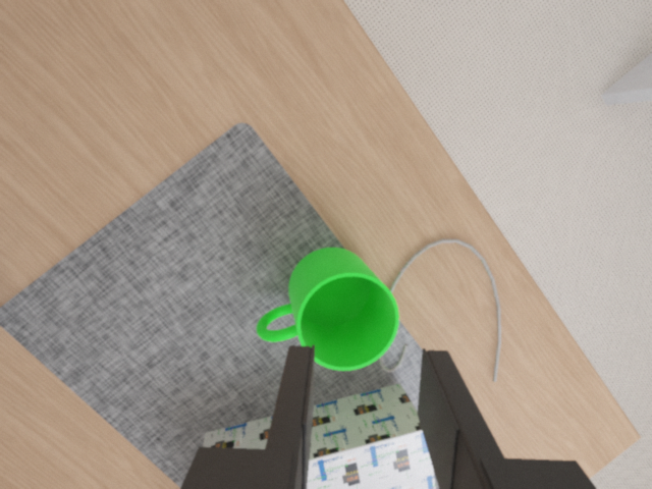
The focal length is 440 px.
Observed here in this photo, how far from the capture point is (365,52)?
42.5 cm

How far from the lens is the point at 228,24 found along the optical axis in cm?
40.1

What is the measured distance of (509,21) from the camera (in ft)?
4.286

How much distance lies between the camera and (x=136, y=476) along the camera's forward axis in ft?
1.594

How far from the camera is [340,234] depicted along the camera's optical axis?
0.461 meters

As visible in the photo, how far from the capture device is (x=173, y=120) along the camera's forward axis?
16.20 inches

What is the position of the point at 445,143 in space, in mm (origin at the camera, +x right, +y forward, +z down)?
(366, 1357, -310)

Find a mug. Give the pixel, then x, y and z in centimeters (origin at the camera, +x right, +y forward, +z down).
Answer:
[337, 310], at (1.3, 47.3, 7.0)

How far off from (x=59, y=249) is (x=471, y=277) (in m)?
0.423

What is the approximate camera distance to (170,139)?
415 mm

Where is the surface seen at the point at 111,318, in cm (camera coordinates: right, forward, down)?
(-21.4, 44.2, 7.4)

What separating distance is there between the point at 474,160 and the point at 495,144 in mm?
84

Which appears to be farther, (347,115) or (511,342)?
(511,342)

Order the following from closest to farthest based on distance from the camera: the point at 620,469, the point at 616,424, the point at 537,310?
the point at 537,310
the point at 616,424
the point at 620,469

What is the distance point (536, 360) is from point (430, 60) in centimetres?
101.9

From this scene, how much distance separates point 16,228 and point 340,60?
1.119 ft

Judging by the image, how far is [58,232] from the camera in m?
0.418

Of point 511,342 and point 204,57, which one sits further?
point 511,342
